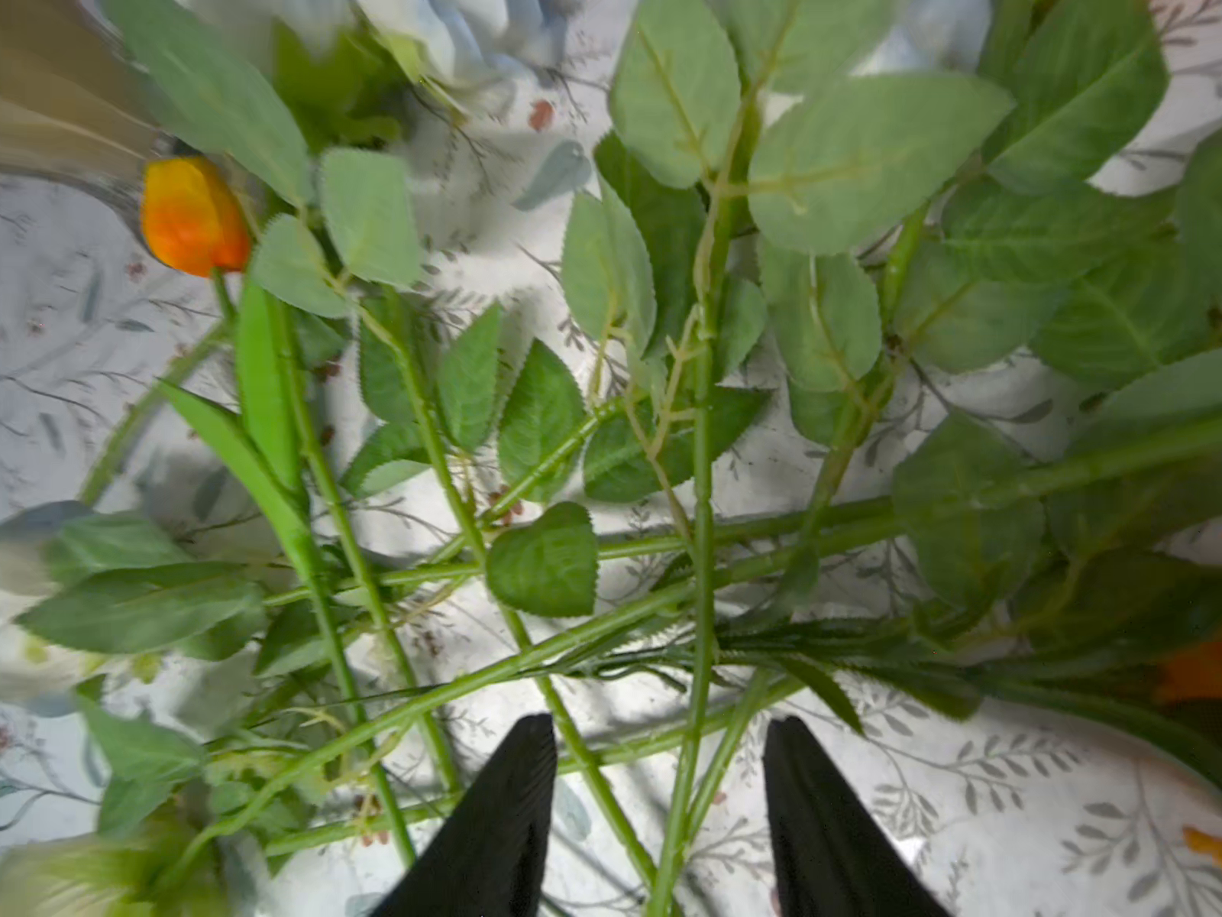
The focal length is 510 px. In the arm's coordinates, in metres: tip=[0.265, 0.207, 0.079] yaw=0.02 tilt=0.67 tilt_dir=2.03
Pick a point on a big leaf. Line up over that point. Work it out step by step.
Big leaf: at (857, 154)
Where the gripper would land: (712, 685)
Offset right in the picture ≈ 0.037 m
Offset up in the picture ≈ 0.106 m
Picture right, in the arm's axes = (cos(yaw), sin(yaw)) = (cos(0.02), sin(0.02)) = (1.000, 0.020)
Picture up, in the arm's axes = (-sin(yaw), cos(yaw)) = (-0.020, 1.000)
Move = offset right · picture right + offset up · picture up = 0.037 · (1.000, 0.020) + 0.106 · (-0.020, 1.000) = (0.035, 0.107) m
Goal = tip + move = (0.265, 0.207) + (0.035, 0.107) = (0.300, 0.314) m
Length of the move = √(0.035² + 0.107²) = 0.113 m
Lined up to begin with (within 0.02 m)? 0.113 ≥ 0.02, so no
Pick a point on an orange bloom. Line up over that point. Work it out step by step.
Orange bloom: at (195, 231)
Where the gripper would land: (712, 685)
Offset right in the picture ≈ -0.199 m
Offset up in the picture ≈ 0.138 m
Picture right, in the arm's axes = (cos(yaw), sin(yaw)) = (cos(0.02), sin(0.02)) = (1.000, 0.020)
Picture up, in the arm's axes = (-sin(yaw), cos(yaw)) = (-0.020, 1.000)
Move = offset right · picture right + offset up · picture up = -0.199 · (1.000, 0.020) + 0.138 · (-0.020, 1.000) = (-0.202, 0.134) m
Goal = tip + move = (0.265, 0.207) + (-0.202, 0.134) = (0.063, 0.341) m
Length of the move = √((-0.202)² + 0.134²) = 0.242 m
Lined up to begin with (within 0.02 m)? 0.242 ≥ 0.02, so no
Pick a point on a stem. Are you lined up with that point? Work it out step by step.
Stem: at (108, 463)
Where the gripper would land: (712, 685)
Offset right in the picture ≈ -0.306 m
Offset up in the picture ≈ 0.060 m
Picture right, in the arm's axes = (cos(yaw), sin(yaw)) = (cos(0.02), sin(0.02)) = (1.000, 0.020)
Picture up, in the arm's axes = (-sin(yaw), cos(yaw)) = (-0.020, 1.000)
Move = offset right · picture right + offset up · picture up = -0.306 · (1.000, 0.020) + 0.060 · (-0.020, 1.000) = (-0.307, 0.054) m
Goal = tip + move = (0.265, 0.207) + (-0.307, 0.054) = (-0.042, 0.261) m
Length of the move = √((-0.307)² + 0.054²) = 0.312 m
Lined up (within 0.02 m)? 0.312 ≥ 0.02, so no
